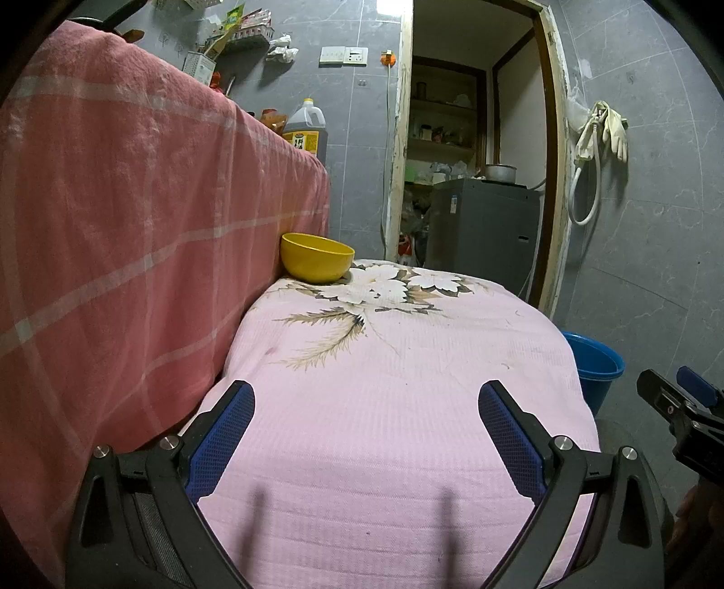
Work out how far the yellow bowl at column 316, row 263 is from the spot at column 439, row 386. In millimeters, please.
295mm

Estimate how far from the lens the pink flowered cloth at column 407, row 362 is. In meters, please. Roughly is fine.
0.26m

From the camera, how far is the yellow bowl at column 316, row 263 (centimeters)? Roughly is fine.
45cm

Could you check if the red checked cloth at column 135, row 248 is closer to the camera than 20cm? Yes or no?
yes

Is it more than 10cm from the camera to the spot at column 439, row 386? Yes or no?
yes

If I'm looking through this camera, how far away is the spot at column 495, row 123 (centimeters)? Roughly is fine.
165cm

